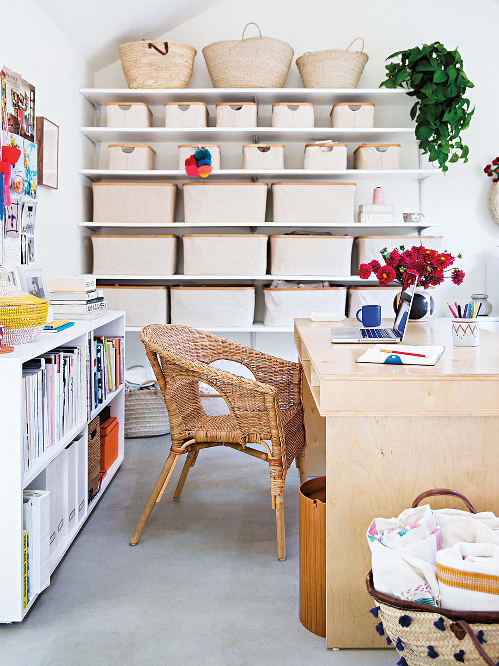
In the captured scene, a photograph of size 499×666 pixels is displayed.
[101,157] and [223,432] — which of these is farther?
[101,157]

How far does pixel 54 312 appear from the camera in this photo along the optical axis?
7.96 feet

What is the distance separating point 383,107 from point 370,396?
3.02m

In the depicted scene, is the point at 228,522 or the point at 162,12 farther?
the point at 162,12

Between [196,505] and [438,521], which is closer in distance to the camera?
[438,521]

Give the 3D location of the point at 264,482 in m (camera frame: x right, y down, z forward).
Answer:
(0.07, 0.71, 2.69)

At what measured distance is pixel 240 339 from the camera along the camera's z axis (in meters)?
4.02

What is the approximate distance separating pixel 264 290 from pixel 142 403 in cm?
104

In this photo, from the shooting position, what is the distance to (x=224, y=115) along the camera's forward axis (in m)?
3.53

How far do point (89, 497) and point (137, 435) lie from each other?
3.42ft

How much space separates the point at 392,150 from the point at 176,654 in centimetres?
308

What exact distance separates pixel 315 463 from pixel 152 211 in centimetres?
188

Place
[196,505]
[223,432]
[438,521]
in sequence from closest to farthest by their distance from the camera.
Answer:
[438,521] < [223,432] < [196,505]

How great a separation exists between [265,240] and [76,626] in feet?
8.07

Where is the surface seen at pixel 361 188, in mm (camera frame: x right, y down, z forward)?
(773, -1000, 3885)

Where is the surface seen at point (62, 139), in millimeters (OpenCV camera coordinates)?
(-1058, -1092, 3166)

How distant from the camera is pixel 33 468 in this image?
5.42 ft

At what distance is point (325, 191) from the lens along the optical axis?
11.5 ft

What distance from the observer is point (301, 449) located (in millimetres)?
2246

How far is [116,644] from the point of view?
1508 mm

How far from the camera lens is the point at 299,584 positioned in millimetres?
1682

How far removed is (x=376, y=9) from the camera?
380 centimetres

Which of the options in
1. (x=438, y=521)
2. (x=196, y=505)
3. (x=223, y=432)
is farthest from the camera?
(x=196, y=505)
